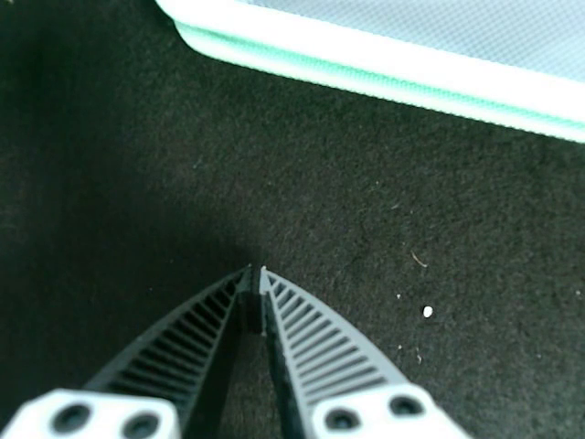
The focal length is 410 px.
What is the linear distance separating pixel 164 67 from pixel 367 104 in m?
0.081

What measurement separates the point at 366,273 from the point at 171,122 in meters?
0.095

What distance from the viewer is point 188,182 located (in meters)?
0.159

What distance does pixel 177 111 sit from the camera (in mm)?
161

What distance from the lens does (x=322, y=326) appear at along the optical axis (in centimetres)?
10.0

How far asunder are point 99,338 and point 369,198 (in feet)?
0.372

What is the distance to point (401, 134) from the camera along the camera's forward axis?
0.161 m

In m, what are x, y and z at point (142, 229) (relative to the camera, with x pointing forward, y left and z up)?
(0.156, 0.056, -0.004)

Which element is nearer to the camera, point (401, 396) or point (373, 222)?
point (401, 396)

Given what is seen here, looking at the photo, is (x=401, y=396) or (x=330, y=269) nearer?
(x=401, y=396)

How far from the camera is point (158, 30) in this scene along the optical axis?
16.4 centimetres

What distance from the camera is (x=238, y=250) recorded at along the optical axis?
156mm

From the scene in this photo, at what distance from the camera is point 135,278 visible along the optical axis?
15.5 centimetres

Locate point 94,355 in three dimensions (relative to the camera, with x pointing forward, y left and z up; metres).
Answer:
(0.152, 0.072, -0.050)

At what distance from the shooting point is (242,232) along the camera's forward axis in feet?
0.515

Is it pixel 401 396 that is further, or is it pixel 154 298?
pixel 154 298

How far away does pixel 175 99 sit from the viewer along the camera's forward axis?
0.531 feet

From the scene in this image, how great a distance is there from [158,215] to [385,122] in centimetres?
9.4

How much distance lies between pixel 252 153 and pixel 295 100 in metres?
0.027

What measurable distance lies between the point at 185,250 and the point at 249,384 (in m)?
0.055

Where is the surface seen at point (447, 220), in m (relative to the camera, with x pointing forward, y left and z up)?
(0.157, -0.060, -0.001)
